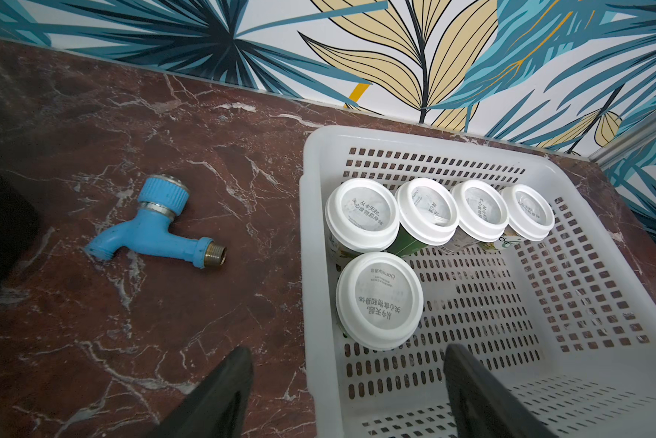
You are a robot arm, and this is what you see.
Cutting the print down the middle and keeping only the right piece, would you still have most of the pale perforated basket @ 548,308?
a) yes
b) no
a) yes

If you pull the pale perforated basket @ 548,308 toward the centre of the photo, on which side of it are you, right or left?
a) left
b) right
a) left

